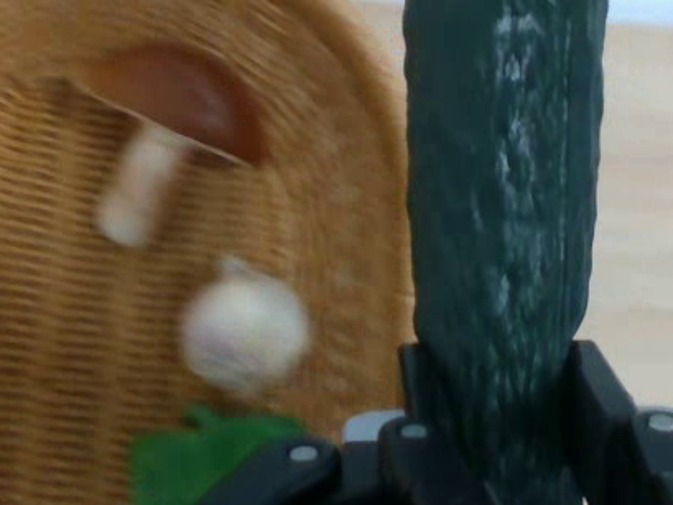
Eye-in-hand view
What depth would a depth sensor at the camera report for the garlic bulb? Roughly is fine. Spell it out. Thirty-seven centimetres.
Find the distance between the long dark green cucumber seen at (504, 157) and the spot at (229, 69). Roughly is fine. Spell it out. Twenty-four centimetres.
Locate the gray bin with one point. Not in this picture.
